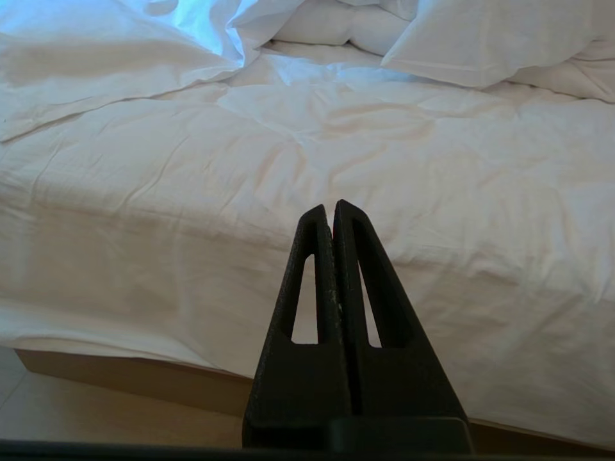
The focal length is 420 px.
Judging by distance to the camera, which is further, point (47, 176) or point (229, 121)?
point (229, 121)

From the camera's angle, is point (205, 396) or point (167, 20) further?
point (205, 396)

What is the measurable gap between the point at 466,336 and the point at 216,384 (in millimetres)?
466

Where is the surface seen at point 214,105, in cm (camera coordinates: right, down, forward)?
(-12.5, -16.7, 55.3)

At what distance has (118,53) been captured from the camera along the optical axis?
574 mm

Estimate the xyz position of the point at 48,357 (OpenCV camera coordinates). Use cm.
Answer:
(-49.9, 24.4, 77.6)

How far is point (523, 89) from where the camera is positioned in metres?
0.73

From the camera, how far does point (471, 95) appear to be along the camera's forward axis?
2.240ft

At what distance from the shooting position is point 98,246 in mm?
471

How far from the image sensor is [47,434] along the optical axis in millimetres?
747

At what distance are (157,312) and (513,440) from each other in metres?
0.51

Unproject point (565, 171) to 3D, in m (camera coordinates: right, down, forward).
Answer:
(0.316, -0.072, 0.522)

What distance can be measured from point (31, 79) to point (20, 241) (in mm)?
209

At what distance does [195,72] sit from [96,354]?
0.42 m

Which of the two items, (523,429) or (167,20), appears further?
(167,20)

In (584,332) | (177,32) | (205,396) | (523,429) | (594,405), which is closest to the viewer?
(584,332)

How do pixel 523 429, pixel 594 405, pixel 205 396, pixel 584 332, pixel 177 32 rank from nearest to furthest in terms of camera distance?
pixel 584 332 → pixel 594 405 → pixel 523 429 → pixel 177 32 → pixel 205 396

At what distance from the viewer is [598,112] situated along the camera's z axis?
687 millimetres

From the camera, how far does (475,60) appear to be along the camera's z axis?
657 mm

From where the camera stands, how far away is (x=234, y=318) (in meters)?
0.49

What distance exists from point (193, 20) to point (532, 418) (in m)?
0.77

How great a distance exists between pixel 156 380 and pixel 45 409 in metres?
0.23

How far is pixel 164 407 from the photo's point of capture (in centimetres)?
80.5
